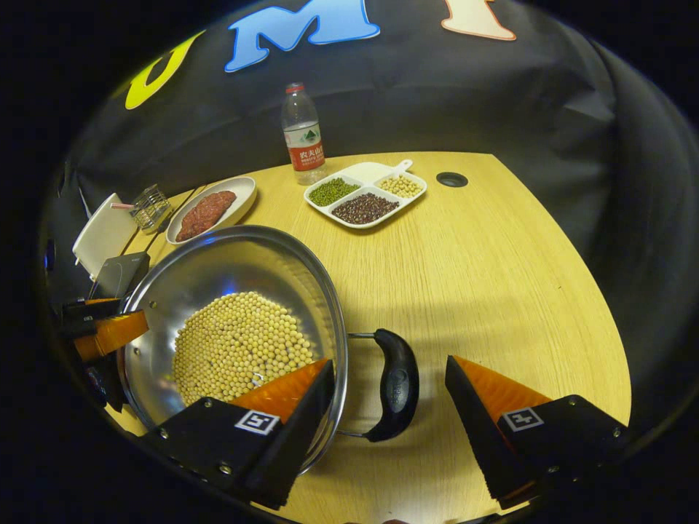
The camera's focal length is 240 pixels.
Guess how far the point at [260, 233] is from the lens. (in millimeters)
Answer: ~211 mm
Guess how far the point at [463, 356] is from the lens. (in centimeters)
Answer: ~15.5 cm
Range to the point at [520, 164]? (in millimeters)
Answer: ~397 mm
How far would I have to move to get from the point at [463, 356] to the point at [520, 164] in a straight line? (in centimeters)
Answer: ~52.7 cm
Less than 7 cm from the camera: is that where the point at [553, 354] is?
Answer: No
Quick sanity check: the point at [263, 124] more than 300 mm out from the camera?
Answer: Yes
